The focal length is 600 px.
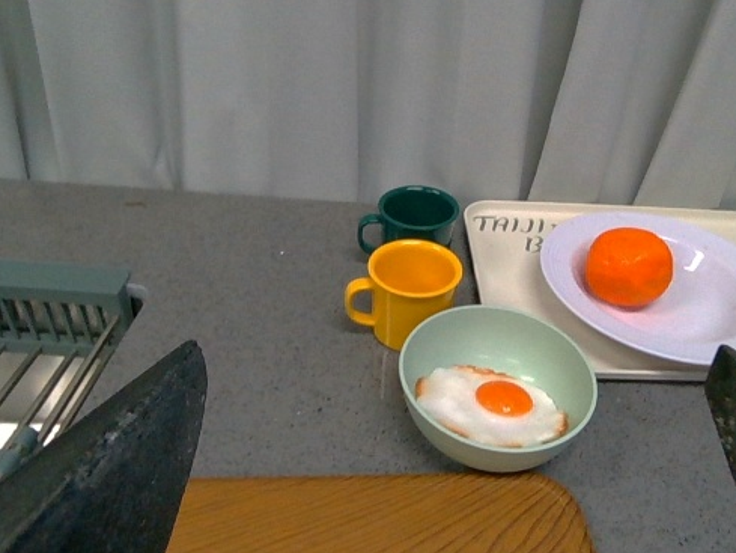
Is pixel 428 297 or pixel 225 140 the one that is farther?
pixel 225 140

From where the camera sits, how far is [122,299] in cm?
56.5

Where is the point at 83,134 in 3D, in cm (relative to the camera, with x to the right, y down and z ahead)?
(-32.0, -16.0, 68.3)

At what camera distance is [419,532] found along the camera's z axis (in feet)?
1.179

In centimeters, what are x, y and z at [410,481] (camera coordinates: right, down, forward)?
(2.7, 13.1, 38.9)

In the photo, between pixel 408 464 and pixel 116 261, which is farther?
pixel 116 261

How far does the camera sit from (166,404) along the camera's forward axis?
0.279 feet

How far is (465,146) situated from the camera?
655mm

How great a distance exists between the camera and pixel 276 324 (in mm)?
530

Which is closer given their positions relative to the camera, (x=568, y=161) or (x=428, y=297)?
(x=428, y=297)

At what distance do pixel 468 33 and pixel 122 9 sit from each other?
348 millimetres

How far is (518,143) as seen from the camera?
2.120ft

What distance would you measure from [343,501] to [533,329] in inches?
7.39

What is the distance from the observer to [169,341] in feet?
1.680

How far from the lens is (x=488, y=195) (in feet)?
2.255

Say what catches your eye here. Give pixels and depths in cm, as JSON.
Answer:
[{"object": "orange", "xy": [626, 264], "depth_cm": 52.0}, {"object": "plate", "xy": [729, 306], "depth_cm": 56.1}]

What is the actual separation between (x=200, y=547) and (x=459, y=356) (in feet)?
0.727

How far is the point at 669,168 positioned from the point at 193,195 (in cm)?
54.6
